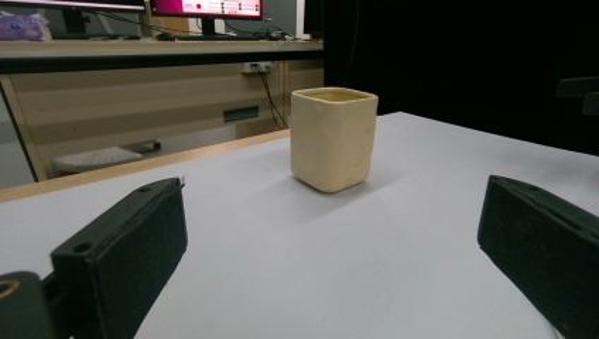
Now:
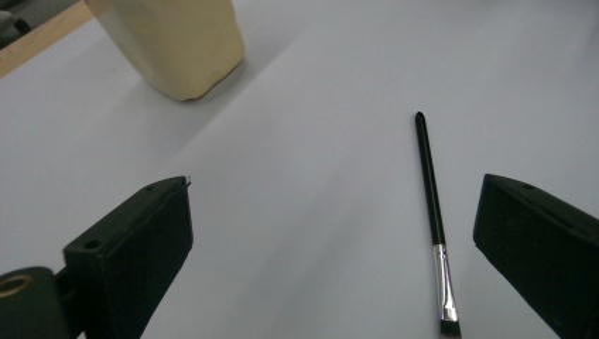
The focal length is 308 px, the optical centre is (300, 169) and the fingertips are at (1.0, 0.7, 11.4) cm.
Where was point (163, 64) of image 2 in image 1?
[325, 160]
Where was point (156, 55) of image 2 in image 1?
[324, 153]
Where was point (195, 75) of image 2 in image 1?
[340, 174]
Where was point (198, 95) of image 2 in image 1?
[335, 190]
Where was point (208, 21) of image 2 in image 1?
[360, 144]
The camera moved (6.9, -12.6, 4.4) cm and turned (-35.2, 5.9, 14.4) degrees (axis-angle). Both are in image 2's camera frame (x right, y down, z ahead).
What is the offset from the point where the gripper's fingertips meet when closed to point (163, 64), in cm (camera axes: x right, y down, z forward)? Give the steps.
Match in image 1: (325, 160)
Lens distortion: small
Corrected for the turn = (325, 160) rotated by (35.2, -5.9, -14.4) degrees = (262, -63)
Parallax in y = -63 - 64 = -127 px
Pixels from centre = -63 - 169 = -232 px
Depth = (focal length * move down - pixels from centre * move ahead) / parallax = (308 * (-12.6) - (-232) * 4.4) / (-127) = (-3880.8 - (-1020.8)) / (-127) = -2860 / (-127) = 22.5 cm
Right of the camera ≈ -10.1 cm
Down from the camera ≈ -7.8 cm
From the fingertips = (right, down, depth) - fingertips = (-10.1, -7.8, 22.5) - (1.0, 0.7, 11.4) = (-11.1, -8.5, 11.1) cm
Between the fingers? no
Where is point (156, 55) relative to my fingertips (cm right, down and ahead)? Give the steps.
Match in image 1: (324, 153)
Lens distortion: small
Corrected for the turn = (324, 153) rotated by (35.2, -5.9, -14.4) degrees = (259, -74)
Parallax in y = -74 - 55 = -129 px
Pixels from centre = -74 - 169 = -243 px
Depth = (focal length * move down - pixels from centre * move ahead) / parallax = (308 * (-12.6) - (-243) * 4.4) / (-129) = (-3880.8 - (-1069.2)) / (-129) = -2811.6 / (-129) = 21.8 cm
Right of the camera = (x - centre x) * depth / focal length = (156 - 300) * 21.8 / 308 = -10.2 cm
Down from the camera = (y - centre y) * depth / focal length = (55 - 169) * 21.8 / 308 = -8.1 cm
From the fingertips = (right, down, depth) - fingertips = (-10.2, -8.1, 21.8) - (1.0, 0.7, 11.4) = (-11.2, -8.8, 10.4) cm
Between the fingers? no
